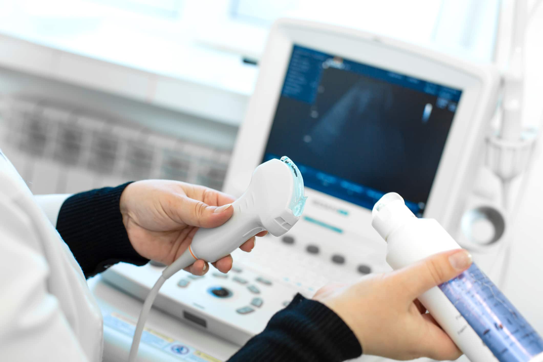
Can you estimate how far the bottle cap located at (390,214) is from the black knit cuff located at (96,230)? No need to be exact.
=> Approx. 34 cm
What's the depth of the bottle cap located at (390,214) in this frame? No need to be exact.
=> Approx. 70 cm
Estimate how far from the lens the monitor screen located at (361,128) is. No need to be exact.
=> Approx. 100 cm
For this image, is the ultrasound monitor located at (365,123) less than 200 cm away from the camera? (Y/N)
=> Y
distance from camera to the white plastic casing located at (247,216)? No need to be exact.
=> Approx. 75 cm
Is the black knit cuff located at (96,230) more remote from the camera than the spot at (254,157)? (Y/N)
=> N
